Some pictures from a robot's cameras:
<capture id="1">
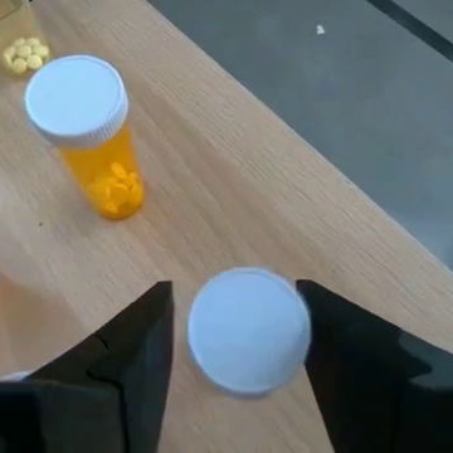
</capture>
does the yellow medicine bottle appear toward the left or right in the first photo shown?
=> left
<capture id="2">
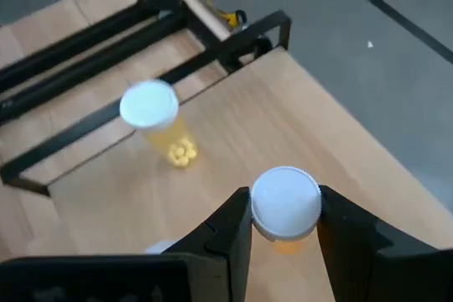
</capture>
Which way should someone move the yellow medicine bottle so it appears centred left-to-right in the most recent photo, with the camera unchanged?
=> right
